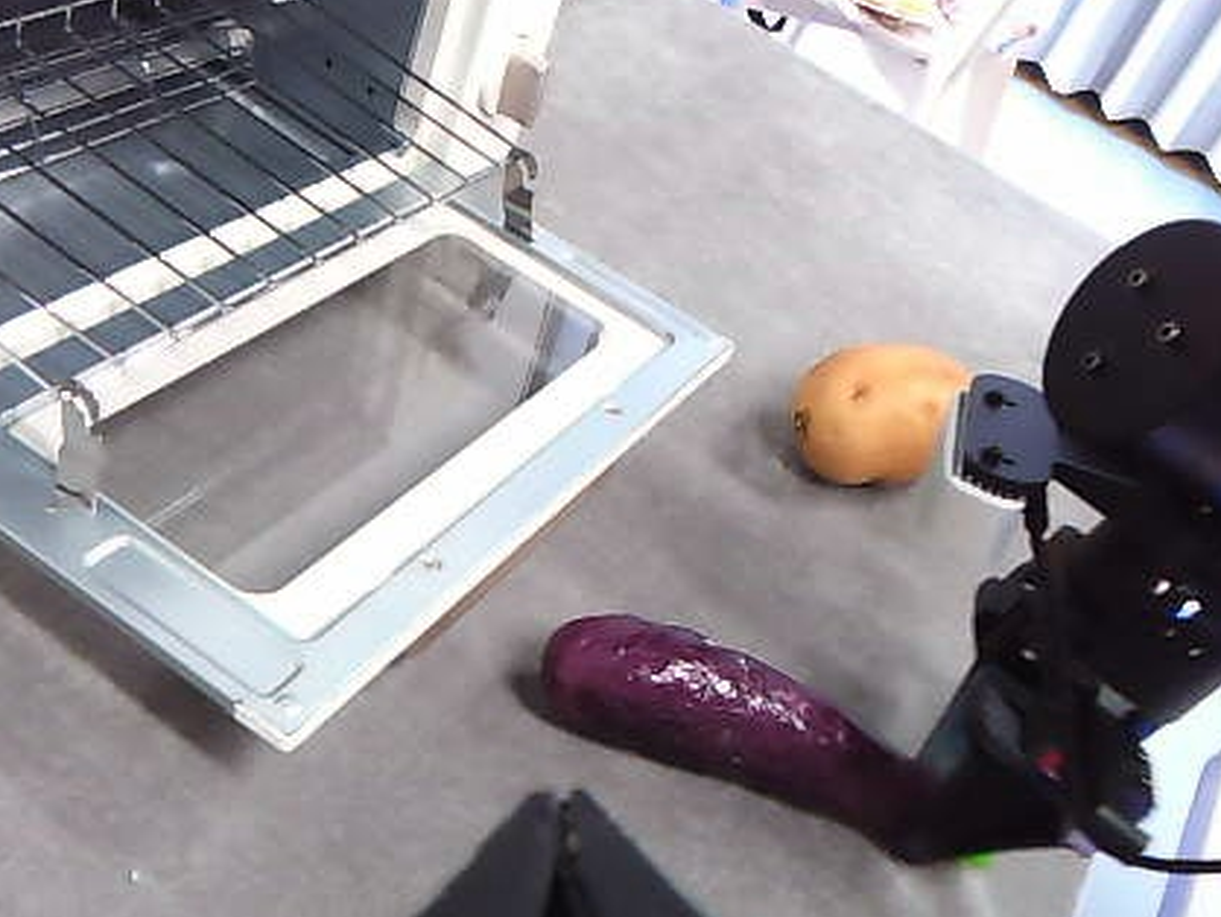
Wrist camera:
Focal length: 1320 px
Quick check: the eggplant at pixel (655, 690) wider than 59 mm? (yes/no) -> no
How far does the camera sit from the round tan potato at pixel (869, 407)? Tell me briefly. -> It's roughly 568 mm from the lens.
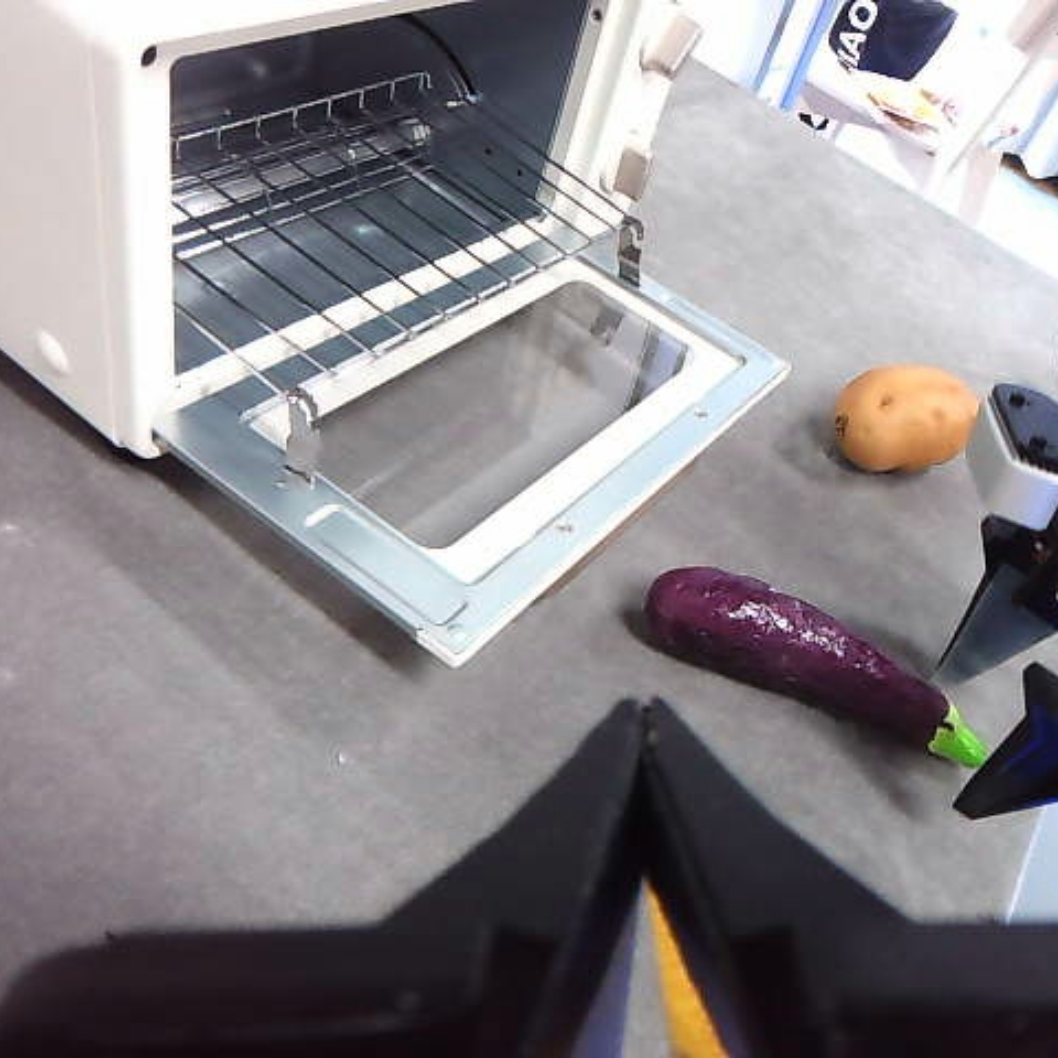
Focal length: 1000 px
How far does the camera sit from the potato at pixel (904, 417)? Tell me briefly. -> It's roughly 568 mm from the lens.
